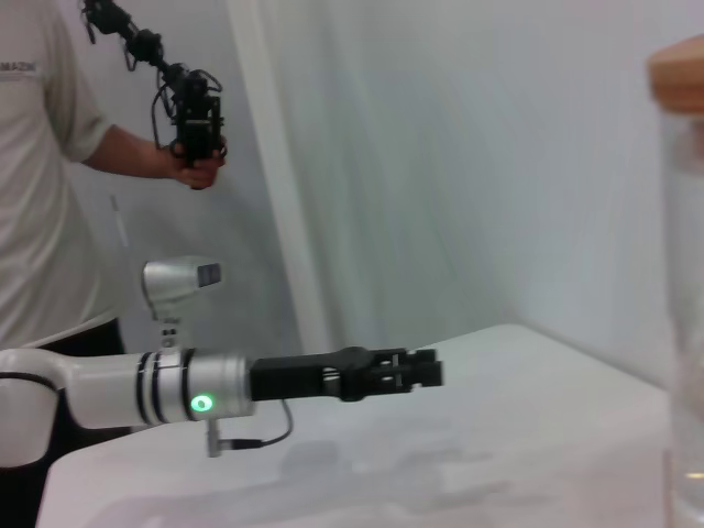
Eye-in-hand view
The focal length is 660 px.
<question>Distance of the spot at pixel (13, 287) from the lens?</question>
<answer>Looks like 107.0 cm.</answer>
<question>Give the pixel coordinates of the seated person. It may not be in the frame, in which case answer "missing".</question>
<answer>missing</answer>
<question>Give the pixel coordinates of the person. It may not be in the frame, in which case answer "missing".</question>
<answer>(44, 166)</answer>
